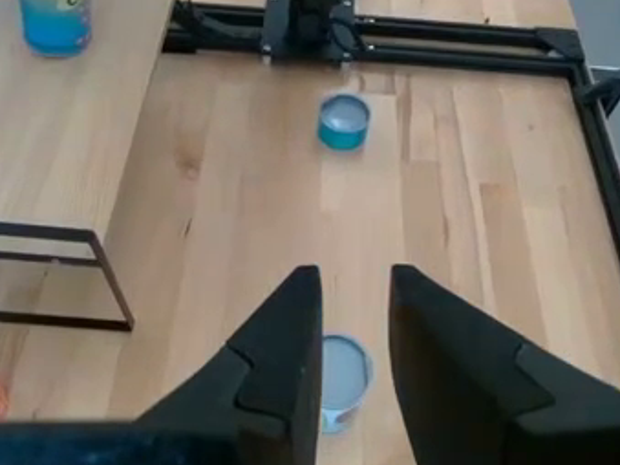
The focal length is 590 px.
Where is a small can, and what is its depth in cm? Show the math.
Pixel: (344, 121)
Endpoints: (340, 151), (347, 93)
Size in pixels = √((347 - 340)² + (151 - 93)²) = 58 px
Actual size ≈ 7.5 cm
Distance from the camera = focal length × actual size / size in pixels = 590 × 7.5 / 58 = 76.3 cm
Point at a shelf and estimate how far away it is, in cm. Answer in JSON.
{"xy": [37, 141], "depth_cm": 52.8}
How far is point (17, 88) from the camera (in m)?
0.56
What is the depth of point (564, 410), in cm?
5.7
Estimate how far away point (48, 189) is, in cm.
50.0
